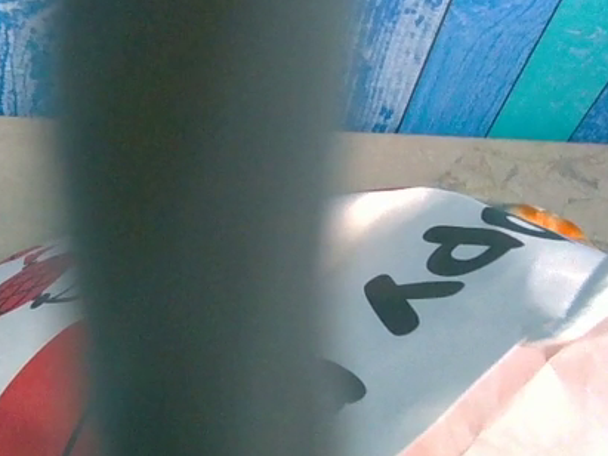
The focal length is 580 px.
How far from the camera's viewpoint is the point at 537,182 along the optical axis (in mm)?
539

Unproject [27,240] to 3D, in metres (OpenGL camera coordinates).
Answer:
(-0.187, -0.009, -0.375)

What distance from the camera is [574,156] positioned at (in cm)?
58.0

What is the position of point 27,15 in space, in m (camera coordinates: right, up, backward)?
(-0.206, 0.158, -0.409)

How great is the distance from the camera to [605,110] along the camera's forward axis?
592mm

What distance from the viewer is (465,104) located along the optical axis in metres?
0.553

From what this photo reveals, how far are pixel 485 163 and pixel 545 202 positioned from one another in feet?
0.198

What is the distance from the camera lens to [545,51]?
526 millimetres

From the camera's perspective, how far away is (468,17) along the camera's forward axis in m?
0.486

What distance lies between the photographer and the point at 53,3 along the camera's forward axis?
0.407m

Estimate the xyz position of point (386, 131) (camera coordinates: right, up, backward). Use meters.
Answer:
(0.078, 0.092, -0.559)

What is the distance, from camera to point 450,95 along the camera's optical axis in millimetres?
542

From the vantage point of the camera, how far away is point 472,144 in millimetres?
555

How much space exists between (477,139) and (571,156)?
9.7 centimetres

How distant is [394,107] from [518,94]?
0.119 meters
